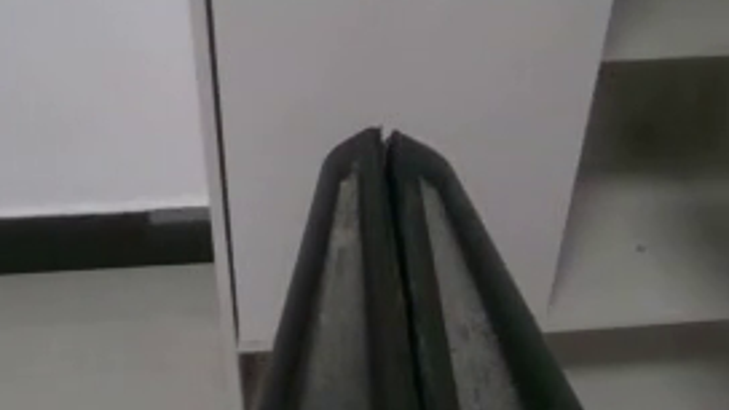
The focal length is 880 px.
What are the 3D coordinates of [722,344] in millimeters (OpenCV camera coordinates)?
(381, 149, 952)

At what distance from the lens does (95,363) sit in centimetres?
89.1

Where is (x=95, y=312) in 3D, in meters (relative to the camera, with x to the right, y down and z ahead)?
(-0.298, 0.117, 0.934)

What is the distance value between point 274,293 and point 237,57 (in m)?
0.207

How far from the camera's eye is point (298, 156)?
625 millimetres

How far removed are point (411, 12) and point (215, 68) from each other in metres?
0.135

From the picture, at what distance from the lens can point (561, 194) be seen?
69.0 cm

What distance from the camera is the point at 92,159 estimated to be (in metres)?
0.918

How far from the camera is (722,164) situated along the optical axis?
934mm

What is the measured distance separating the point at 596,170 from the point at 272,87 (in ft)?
1.476

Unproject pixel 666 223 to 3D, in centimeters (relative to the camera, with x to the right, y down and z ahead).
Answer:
(29.4, 1.8, 87.2)

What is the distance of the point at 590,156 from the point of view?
933 mm

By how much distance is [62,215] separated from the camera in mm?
940

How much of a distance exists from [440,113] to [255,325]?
0.234 metres

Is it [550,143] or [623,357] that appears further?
[623,357]

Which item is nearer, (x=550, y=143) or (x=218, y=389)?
(x=550, y=143)

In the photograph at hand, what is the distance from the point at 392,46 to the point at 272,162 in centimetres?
12.1

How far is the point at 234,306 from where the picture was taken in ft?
2.281

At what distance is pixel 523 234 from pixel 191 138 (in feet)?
1.260

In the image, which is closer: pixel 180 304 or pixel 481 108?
pixel 481 108

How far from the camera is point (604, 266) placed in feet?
2.724
